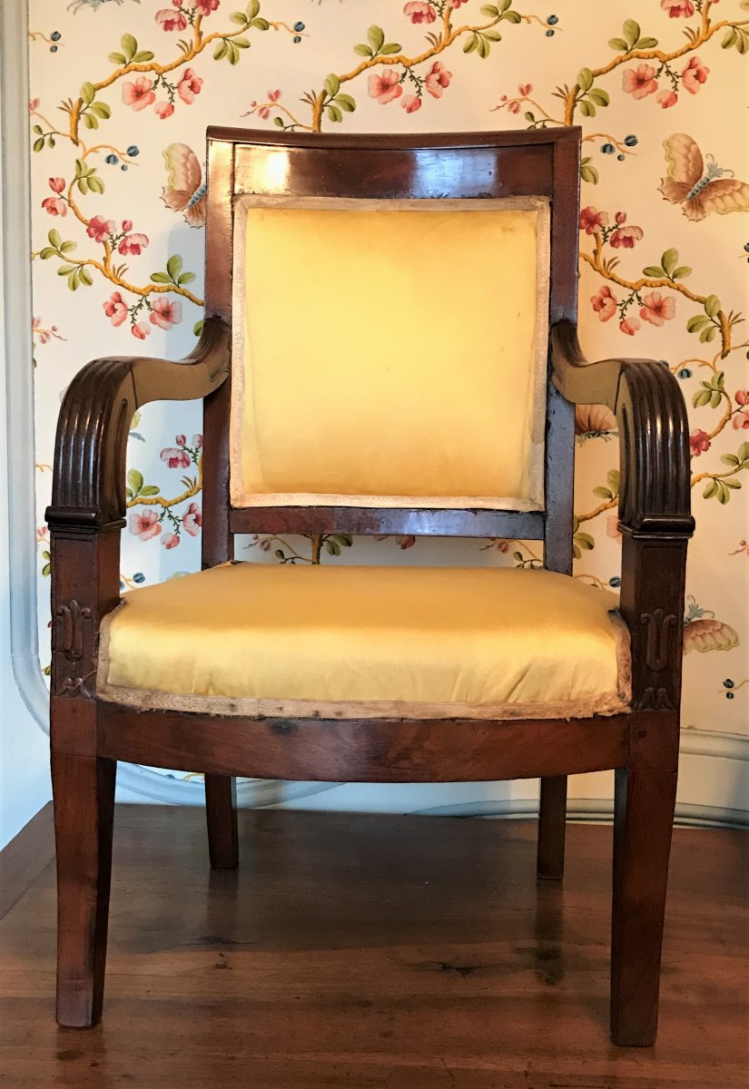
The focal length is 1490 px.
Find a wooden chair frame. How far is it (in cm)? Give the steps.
Pixel: (373, 742)
Opposite edges: (86, 1024), (432, 142)
Apparent size = sqrt((432 - 86)^2 + (1024 - 142)^2) = 947 px
Real size ≈ 64.2 cm
Depth = focal length * real size / apparent size = 1490 * 64.2 / 947 = 101.0 cm
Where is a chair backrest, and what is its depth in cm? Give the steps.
Pixel: (389, 334)
Opposite edges: (389, 530), (393, 138)
Apparent size = sqrt((393 - 389)^2 + (530 - 138)^2) = 392 px
Real size ≈ 32.5 cm
Depth = focal length * real size / apparent size = 1490 * 32.5 / 392 = 123.5 cm
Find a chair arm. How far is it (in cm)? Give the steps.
Pixel: (638, 432)
Opposite edges: (568, 321), (688, 534)
Apparent size = sqrt((688 - 568)^2 + (534 - 321)^2) = 244 px
Real size ≈ 16.2 cm
Depth = focal length * real size / apparent size = 1490 * 16.2 / 244 = 98.9 cm
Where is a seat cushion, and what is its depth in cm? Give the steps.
Pixel: (368, 642)
Opposite edges: (103, 642), (625, 646)
Apparent size = sqrt((625 - 103)^2 + (646 - 642)^2) = 522 px
Real size ≈ 34.2 cm
Depth = focal length * real size / apparent size = 1490 * 34.2 / 522 = 97.6 cm
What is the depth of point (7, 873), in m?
1.327
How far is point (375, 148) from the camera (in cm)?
126.8
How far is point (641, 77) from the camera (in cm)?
141.2
